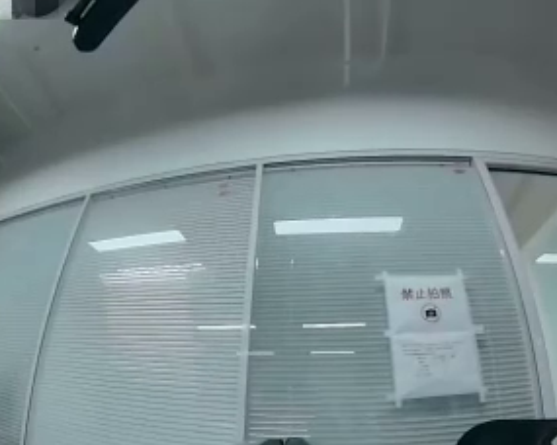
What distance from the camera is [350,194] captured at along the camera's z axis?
52.73 inches

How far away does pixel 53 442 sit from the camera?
877 millimetres

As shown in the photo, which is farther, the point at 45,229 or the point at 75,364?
the point at 45,229

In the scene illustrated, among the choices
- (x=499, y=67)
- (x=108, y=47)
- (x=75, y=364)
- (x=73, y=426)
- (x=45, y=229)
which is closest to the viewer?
(x=73, y=426)

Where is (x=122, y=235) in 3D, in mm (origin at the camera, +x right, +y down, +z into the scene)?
(-802, 38, 1457)

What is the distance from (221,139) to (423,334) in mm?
1440

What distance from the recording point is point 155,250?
1349 millimetres

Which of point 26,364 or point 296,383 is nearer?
point 296,383

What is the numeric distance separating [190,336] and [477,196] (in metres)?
1.389

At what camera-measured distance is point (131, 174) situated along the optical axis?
172.4 cm

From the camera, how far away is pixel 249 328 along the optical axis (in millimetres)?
1040

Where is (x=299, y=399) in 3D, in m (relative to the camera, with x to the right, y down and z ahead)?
(0.070, 0.578, 0.861)

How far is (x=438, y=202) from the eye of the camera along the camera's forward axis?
1.243 metres

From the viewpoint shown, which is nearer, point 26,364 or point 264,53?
point 26,364

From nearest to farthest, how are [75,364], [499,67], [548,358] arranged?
[548,358]
[75,364]
[499,67]

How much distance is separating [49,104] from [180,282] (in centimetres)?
257.6

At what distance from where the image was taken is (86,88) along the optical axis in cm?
240.8

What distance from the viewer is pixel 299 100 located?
1.823 metres

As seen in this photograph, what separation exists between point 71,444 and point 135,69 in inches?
102.40

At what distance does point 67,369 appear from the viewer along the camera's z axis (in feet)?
3.501

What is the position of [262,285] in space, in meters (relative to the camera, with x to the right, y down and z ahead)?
(-0.062, 0.244, 1.138)

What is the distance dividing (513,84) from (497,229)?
4.361ft

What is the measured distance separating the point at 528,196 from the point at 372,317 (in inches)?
41.88
